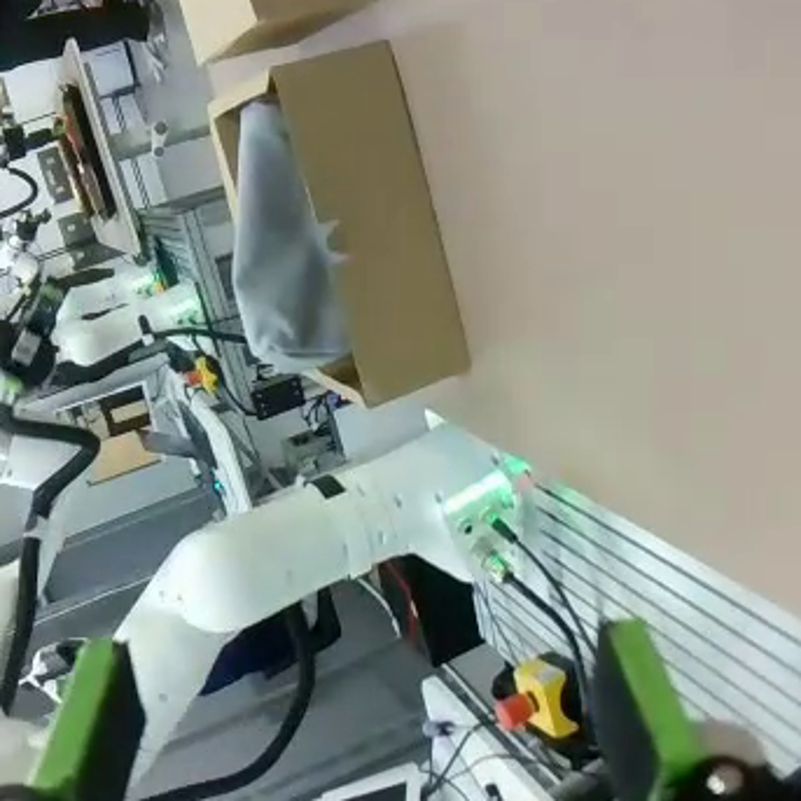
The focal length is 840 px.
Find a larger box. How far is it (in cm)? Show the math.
Position in the image: (342, 99)
Opposite edges: (295, 64), (382, 401)
Span in the image = sqrt((382 - 295)^2 + (401 - 64)^2) = 348 px
Real span ≈ 23.4 cm
Depth = focal length * real span / span in the image = 840 * 23.4 / 348 = 56.5 cm
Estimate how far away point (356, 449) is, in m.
2.612
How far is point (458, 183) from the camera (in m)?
0.515
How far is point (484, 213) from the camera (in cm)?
50.2
